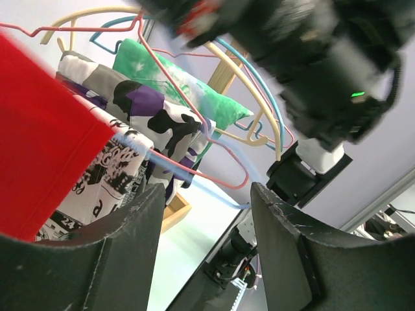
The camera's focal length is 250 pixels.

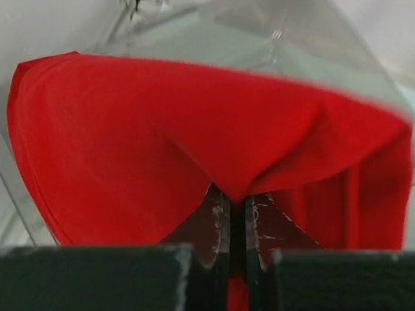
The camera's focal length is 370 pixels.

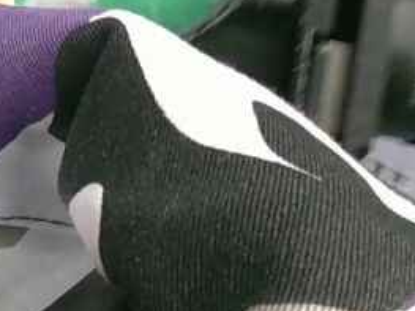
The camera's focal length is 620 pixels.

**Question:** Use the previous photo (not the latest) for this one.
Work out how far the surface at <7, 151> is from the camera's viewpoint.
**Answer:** 35.6 cm.

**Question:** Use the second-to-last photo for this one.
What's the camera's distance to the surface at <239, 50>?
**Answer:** 51.0 cm.

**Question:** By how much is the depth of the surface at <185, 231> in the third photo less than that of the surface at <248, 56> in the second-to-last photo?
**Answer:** 44.3 cm.

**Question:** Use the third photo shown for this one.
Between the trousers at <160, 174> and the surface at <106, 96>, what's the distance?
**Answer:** 1.8 cm.

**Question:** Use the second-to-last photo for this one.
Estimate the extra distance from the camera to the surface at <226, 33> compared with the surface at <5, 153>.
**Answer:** 11.8 cm.

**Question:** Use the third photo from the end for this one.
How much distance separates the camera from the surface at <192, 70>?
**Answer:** 94.2 cm.

